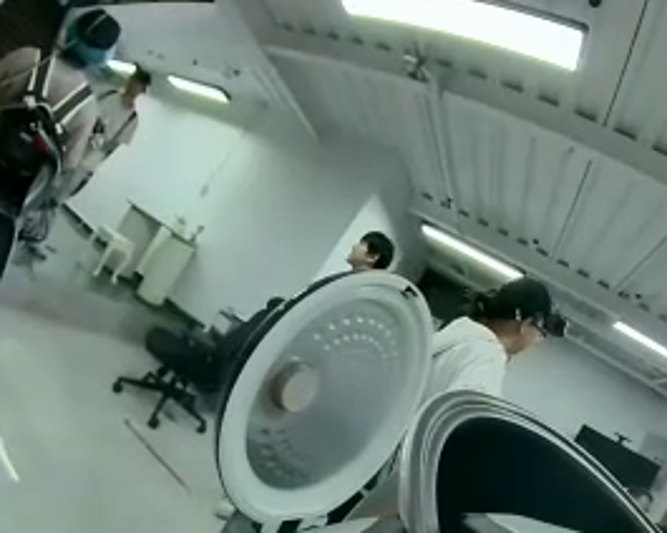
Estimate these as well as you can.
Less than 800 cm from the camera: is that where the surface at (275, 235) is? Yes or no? Yes
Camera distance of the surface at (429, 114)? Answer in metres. The camera sees the surface at (429, 114) at a depth of 2.910 m.
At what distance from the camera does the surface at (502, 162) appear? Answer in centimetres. The depth of the surface at (502, 162) is 279.9 cm.
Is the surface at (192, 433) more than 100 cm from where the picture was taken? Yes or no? Yes
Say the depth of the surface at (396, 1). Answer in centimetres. The z-distance from the camera to the surface at (396, 1) is 159.1 cm.
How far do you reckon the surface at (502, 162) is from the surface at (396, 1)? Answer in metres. The Euclidean distance from the surface at (502, 162) to the surface at (396, 1) measures 1.644 m.
